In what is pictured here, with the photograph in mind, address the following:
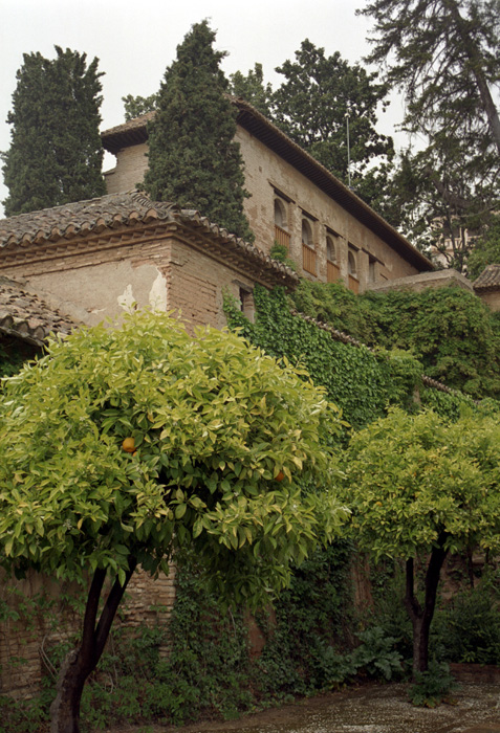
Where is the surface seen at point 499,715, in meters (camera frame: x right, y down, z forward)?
(2.86, 4.01, 9.30)

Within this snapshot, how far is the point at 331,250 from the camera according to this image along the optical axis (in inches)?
960

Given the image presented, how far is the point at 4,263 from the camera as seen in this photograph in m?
12.2

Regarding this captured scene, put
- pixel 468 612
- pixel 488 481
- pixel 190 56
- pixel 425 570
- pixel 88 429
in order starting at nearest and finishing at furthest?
1. pixel 88 429
2. pixel 488 481
3. pixel 468 612
4. pixel 425 570
5. pixel 190 56

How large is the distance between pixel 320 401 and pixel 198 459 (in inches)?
45.9

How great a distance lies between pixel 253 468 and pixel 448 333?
18021mm

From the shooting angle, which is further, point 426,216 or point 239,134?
point 426,216

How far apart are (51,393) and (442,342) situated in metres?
18.4

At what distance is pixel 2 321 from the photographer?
821 cm

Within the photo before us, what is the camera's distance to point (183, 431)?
17.5 feet

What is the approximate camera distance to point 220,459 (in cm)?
543

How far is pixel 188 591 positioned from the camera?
388 inches

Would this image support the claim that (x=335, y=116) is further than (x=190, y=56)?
Yes

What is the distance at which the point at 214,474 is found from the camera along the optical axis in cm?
549

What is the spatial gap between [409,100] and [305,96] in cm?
803

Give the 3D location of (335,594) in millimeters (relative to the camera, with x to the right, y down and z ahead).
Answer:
(1340, 3554, 12656)

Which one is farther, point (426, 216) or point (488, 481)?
point (426, 216)

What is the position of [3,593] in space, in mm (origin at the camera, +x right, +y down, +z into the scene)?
(-2430, 2238, 8008)

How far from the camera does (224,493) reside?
5469 millimetres

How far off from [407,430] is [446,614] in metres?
3.98

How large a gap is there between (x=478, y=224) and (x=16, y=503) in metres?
22.8

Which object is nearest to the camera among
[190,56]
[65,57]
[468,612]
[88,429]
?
[88,429]

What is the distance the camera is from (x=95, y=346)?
577 centimetres
